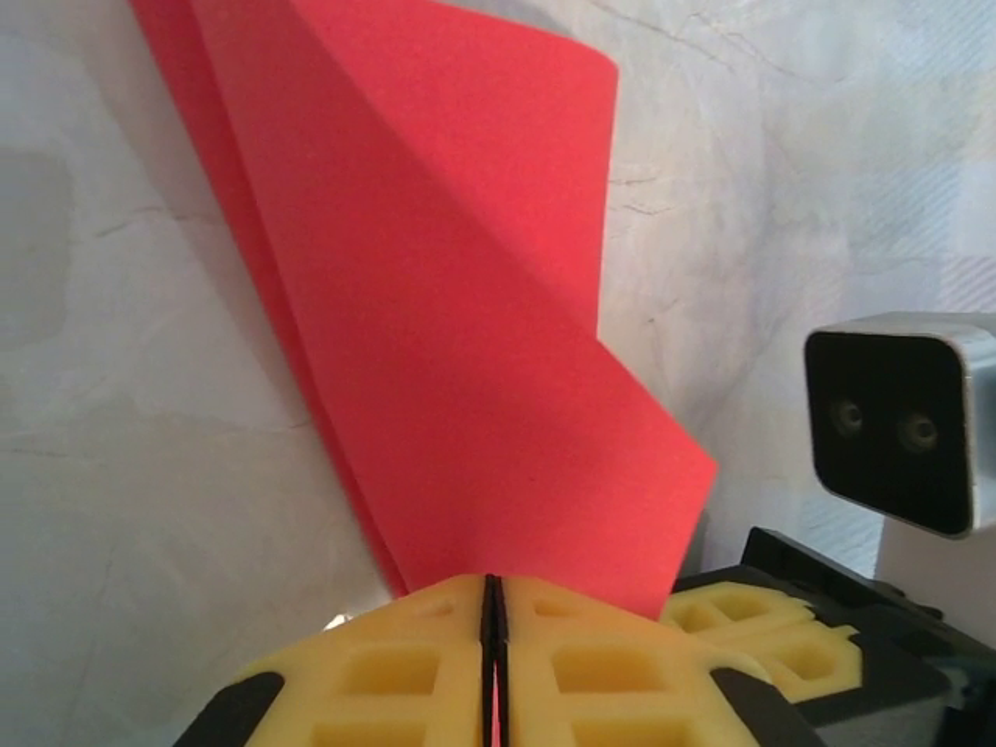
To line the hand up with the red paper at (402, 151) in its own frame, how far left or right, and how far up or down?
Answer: Left 1.2 cm and up 6.4 cm.
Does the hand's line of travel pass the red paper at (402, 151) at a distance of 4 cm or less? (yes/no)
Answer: No.
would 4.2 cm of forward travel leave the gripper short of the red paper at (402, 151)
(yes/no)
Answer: No.
